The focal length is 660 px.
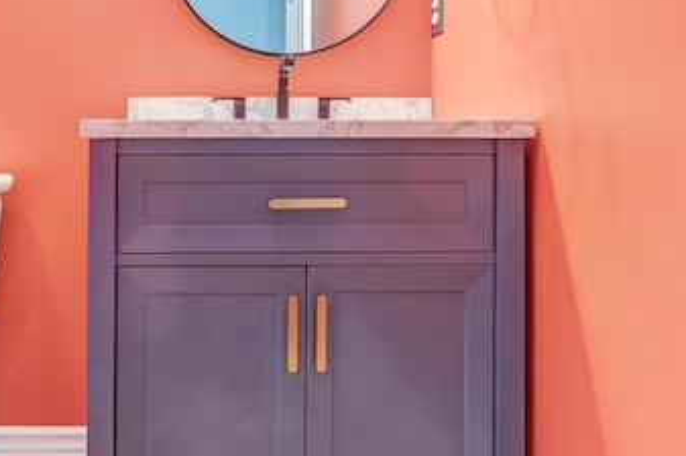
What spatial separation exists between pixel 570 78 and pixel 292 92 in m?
0.83

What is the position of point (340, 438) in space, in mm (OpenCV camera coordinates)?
(-7, 360, 1123)

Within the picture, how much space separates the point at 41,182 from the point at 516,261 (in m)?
1.17

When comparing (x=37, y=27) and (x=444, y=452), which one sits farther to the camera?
(x=37, y=27)

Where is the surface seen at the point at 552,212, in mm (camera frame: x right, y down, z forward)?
(338, -24, 1126)

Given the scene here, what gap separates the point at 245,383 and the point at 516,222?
53 centimetres

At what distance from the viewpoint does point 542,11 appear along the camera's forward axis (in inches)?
45.7

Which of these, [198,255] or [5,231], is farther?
[5,231]

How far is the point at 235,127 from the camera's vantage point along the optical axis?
3.50ft

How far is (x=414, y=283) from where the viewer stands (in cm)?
113

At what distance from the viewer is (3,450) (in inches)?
63.2

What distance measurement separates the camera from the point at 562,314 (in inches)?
43.1

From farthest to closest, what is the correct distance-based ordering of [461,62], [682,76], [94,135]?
[461,62] > [94,135] > [682,76]

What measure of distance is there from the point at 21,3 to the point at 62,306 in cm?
78

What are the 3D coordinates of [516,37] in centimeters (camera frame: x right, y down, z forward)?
(31, -35, 127)

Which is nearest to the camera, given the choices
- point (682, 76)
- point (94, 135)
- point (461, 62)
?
point (682, 76)

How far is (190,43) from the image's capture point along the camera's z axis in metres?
1.67

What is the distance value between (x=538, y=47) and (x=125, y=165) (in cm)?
73

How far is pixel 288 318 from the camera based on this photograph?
1.10 m

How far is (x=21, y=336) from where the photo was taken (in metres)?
1.62

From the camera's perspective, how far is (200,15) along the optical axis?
1662 mm

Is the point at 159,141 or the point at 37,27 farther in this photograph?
the point at 37,27

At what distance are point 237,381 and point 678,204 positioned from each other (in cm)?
69
